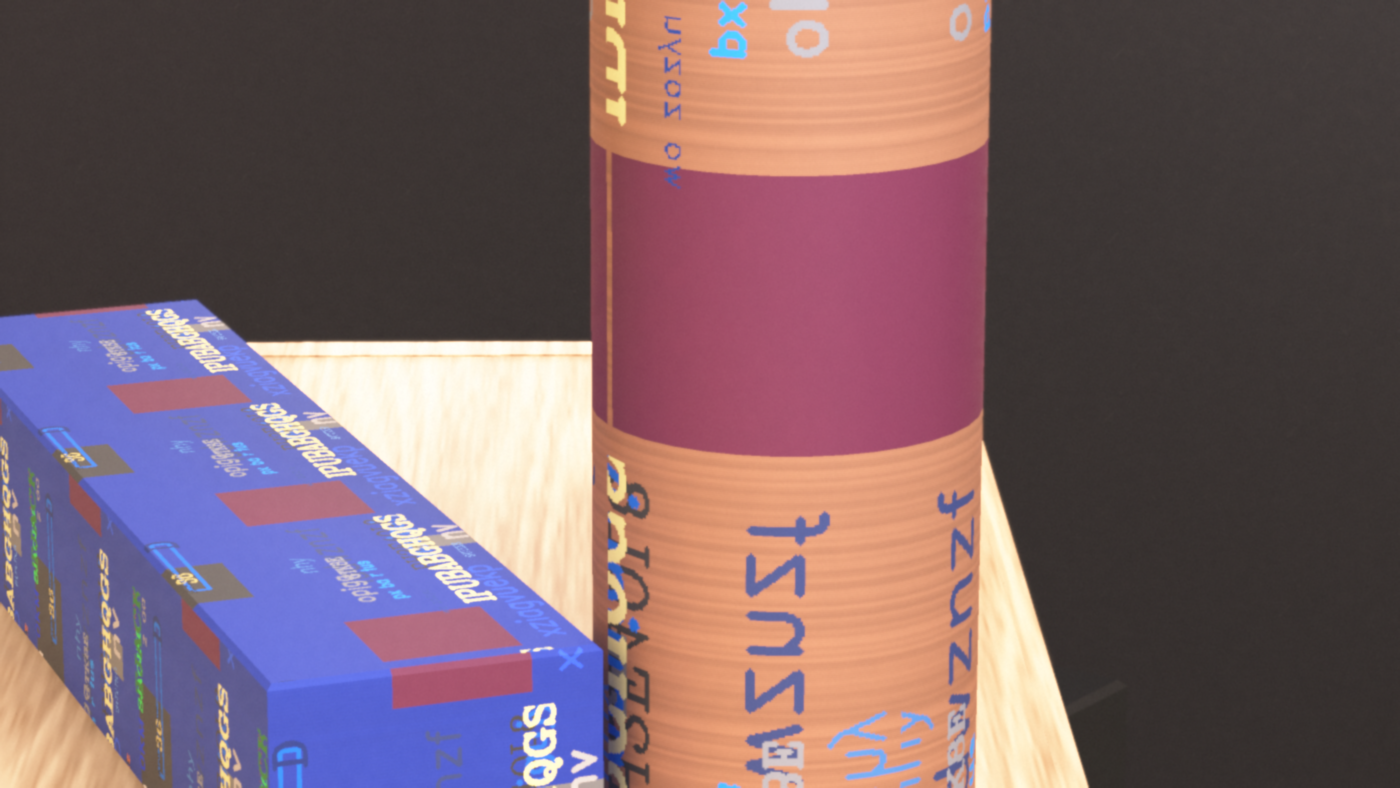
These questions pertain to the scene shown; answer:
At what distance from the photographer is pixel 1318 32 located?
3.957 metres

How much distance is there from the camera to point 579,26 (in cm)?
415.3

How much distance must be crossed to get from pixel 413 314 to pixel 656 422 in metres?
3.702

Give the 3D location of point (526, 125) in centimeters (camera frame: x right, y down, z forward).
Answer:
(-16.4, -25.3, 419.4)

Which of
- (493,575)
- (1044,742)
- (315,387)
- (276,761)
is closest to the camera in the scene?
(276,761)

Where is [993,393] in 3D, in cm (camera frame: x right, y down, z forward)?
(27.2, 0.0, 413.0)

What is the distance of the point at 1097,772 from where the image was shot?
7.790 ft

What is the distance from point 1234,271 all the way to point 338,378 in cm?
321.9

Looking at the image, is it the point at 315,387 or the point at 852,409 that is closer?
the point at 852,409

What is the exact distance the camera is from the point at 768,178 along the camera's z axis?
57.0cm

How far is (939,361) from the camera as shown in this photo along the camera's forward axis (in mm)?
585

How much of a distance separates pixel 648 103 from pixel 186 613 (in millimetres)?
100

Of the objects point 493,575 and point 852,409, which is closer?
point 852,409

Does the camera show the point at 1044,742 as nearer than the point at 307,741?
No

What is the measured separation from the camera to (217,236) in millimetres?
4314

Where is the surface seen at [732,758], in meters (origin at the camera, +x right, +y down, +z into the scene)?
(0.004, 0.048, 0.591)

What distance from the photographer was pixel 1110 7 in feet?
13.139

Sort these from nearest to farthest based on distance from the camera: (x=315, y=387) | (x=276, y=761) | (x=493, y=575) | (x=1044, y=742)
(x=276, y=761) → (x=493, y=575) → (x=1044, y=742) → (x=315, y=387)

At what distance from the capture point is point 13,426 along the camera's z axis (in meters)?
0.705

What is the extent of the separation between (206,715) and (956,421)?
0.110 meters

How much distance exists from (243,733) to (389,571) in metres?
0.043

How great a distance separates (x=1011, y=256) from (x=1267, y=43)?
31.2 cm

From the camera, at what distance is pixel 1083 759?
2360mm
